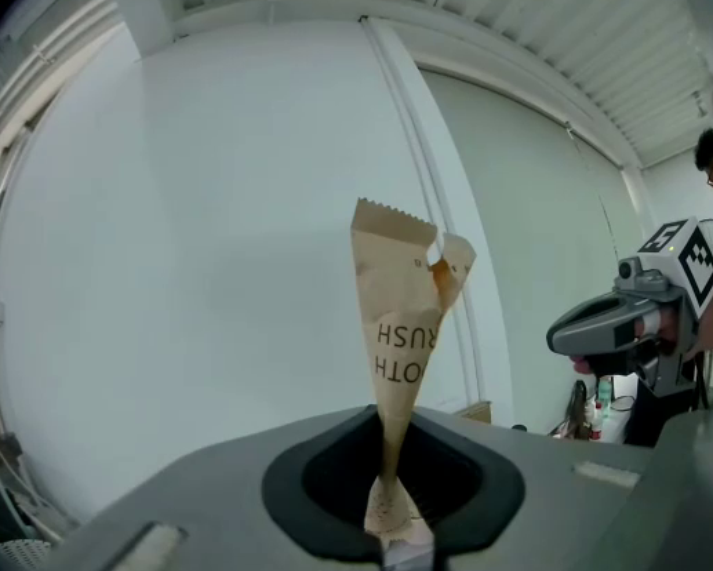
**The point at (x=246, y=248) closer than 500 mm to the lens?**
yes

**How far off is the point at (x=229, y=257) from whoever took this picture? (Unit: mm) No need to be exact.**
397 mm

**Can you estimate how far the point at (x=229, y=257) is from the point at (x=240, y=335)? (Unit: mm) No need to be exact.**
159 mm

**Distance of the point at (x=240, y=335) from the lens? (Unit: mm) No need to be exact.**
373 mm

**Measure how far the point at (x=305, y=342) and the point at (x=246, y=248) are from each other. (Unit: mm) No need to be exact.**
224 mm

